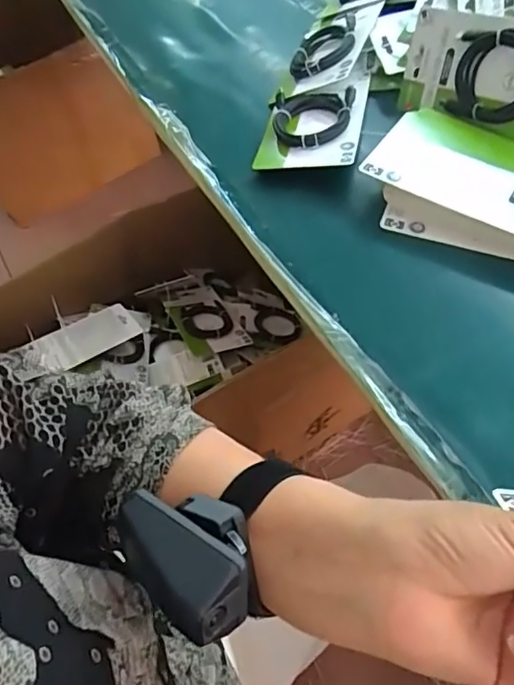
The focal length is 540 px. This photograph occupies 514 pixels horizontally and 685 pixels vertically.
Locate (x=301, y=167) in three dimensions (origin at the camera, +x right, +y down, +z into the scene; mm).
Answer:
(43, -172, 519)

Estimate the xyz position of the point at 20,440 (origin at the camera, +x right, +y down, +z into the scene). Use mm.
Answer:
(-120, 49, 286)

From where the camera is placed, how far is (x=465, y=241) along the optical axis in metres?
0.47

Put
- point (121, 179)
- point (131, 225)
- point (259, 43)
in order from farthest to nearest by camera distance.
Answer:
point (121, 179), point (131, 225), point (259, 43)

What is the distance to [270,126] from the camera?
561mm

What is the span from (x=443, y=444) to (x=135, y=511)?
0.22 metres

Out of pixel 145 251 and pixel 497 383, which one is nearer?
pixel 497 383

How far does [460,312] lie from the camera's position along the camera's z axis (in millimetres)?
437

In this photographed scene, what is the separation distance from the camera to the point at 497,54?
0.48 metres

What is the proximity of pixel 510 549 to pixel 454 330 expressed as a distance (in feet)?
0.77

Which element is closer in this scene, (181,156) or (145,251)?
(181,156)

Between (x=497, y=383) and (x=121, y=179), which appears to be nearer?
(x=497, y=383)

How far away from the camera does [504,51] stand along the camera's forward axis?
18.62 inches

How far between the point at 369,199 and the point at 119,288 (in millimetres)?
660

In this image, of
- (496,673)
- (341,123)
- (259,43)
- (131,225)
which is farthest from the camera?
(131,225)

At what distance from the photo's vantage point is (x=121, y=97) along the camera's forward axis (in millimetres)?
1460

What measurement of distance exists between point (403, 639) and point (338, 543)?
4.3 centimetres

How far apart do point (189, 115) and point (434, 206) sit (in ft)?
1.00

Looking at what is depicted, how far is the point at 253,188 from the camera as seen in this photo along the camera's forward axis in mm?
532

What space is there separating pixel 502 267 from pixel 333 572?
1.085ft

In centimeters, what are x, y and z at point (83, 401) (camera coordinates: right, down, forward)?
(-10.0, 3.4, 32.2)

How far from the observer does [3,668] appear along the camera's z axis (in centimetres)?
19.3

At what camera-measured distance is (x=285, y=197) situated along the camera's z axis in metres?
0.52
